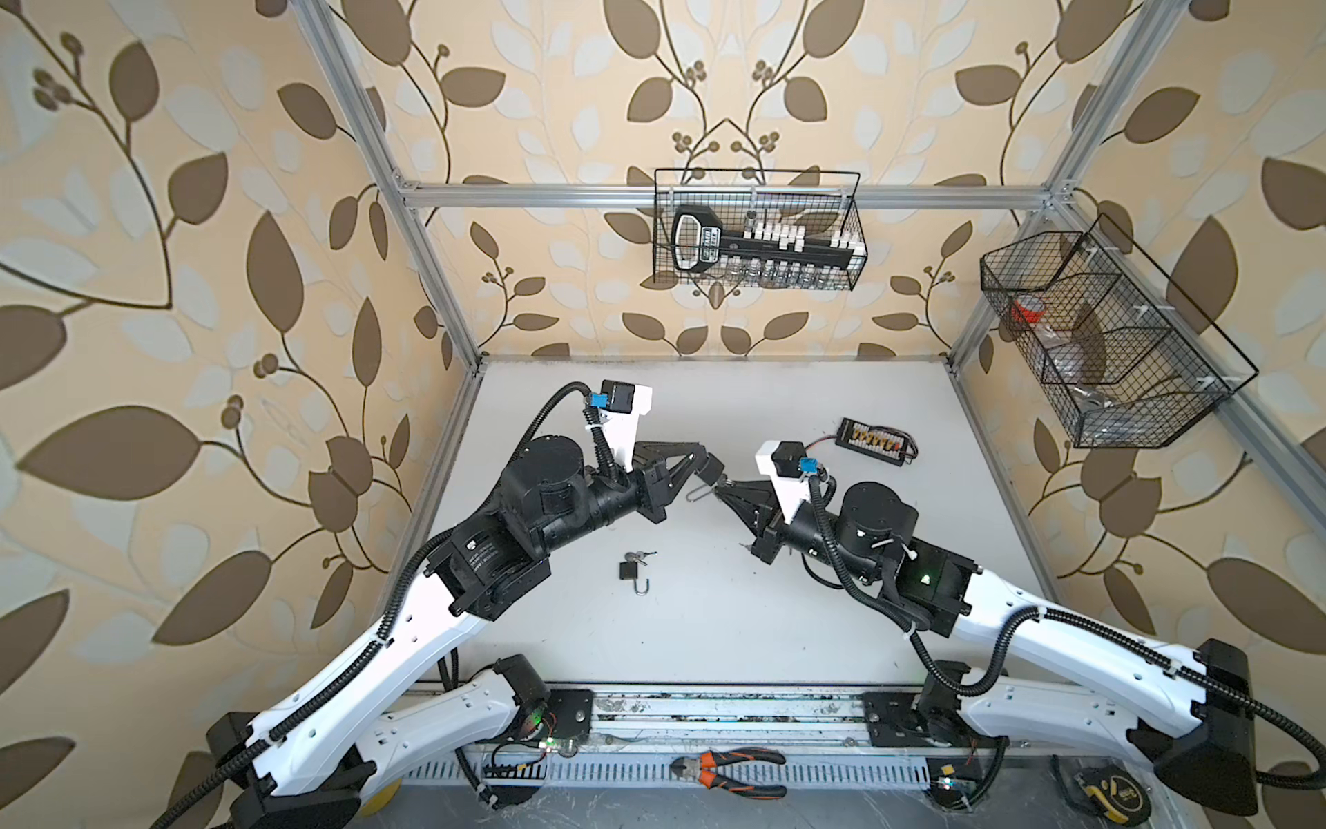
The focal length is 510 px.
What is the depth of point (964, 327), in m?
1.187
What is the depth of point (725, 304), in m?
1.149
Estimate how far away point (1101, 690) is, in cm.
45.0
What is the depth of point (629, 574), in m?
0.890
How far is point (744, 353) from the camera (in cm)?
127.1
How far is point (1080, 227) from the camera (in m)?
0.848
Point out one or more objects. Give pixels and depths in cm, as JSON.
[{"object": "black socket holder rail", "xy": [699, 243], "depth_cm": 86.0}, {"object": "black padlock open shackle", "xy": [627, 570], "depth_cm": 89.6}, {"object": "back wire basket", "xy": [743, 227], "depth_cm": 83.2}, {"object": "side wire basket", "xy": [1128, 360], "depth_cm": 74.2}, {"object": "black parallel charging board", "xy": [883, 443], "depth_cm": 105.5}]
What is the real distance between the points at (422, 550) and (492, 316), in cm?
82.6
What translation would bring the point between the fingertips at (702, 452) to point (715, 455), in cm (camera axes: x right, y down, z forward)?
1.5, 0.5, 1.0
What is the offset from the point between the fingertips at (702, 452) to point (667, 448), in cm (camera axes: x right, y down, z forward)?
-4.0, -0.7, -3.5
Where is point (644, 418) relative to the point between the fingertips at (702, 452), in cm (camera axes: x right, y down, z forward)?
-6.4, -4.0, -6.2
